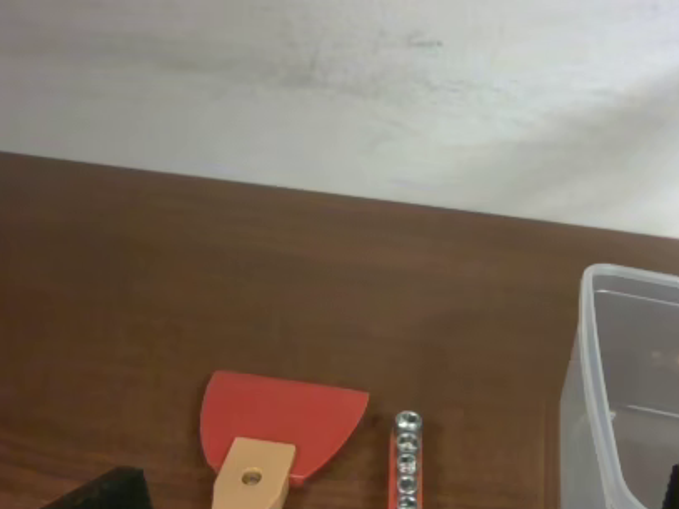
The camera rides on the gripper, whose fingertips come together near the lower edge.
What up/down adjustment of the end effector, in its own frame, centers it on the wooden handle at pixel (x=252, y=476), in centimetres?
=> 12.9 down
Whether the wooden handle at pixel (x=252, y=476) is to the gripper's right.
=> no
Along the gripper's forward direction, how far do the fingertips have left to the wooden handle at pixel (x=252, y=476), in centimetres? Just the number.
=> 13.7
